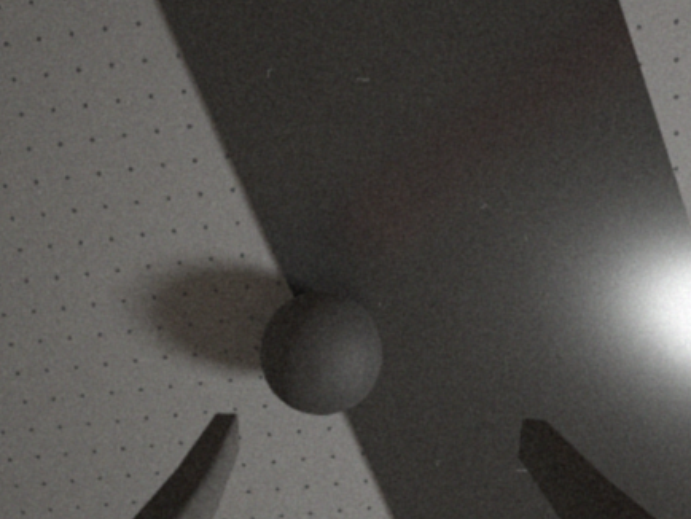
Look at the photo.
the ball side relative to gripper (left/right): Left
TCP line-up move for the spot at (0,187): 23 cm left, 6 cm up
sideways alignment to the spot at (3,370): 24 cm left
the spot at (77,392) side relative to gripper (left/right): Left
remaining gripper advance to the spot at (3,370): 19 cm
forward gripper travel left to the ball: 12 cm
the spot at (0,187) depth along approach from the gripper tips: 19 cm
